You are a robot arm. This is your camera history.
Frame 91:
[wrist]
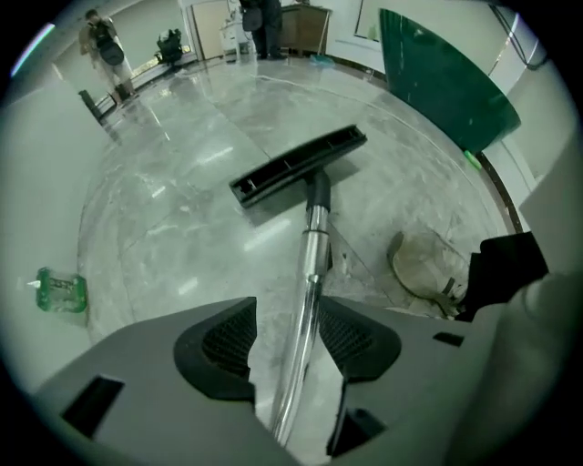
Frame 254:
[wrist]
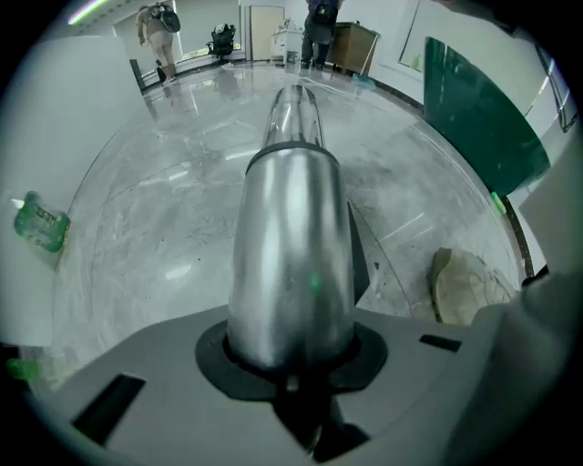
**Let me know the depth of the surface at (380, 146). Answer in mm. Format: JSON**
{"answer_mm": 256}

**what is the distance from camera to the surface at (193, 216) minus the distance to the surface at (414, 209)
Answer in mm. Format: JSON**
{"answer_mm": -35}

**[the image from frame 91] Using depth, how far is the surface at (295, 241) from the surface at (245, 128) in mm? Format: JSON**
{"answer_mm": 340}

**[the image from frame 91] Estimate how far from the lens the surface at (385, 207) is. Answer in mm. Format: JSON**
{"answer_mm": 252}

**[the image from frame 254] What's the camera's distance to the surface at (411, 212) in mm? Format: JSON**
{"answer_mm": 179}

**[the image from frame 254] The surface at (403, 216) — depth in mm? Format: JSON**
{"answer_mm": 174}

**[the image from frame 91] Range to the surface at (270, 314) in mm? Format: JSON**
{"answer_mm": 180}

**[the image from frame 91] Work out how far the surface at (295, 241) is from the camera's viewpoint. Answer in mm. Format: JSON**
{"answer_mm": 219}

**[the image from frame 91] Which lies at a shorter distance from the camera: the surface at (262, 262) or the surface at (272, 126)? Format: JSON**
{"answer": "surface at (262, 262)"}

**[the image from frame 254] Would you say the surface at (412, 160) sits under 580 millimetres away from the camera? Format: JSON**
{"answer": true}

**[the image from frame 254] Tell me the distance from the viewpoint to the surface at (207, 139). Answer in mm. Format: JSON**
{"answer_mm": 211}

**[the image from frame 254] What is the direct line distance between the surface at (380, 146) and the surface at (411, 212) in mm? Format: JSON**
{"answer_mm": 181}

